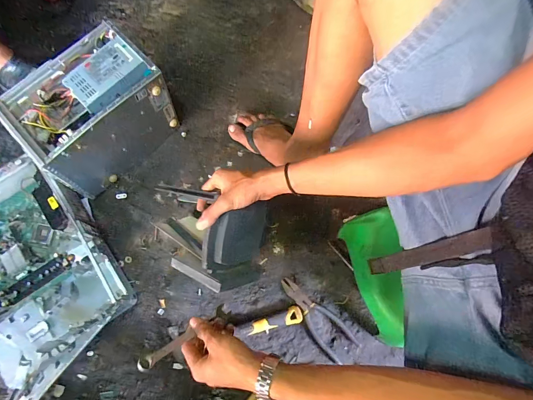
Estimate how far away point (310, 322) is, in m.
0.638
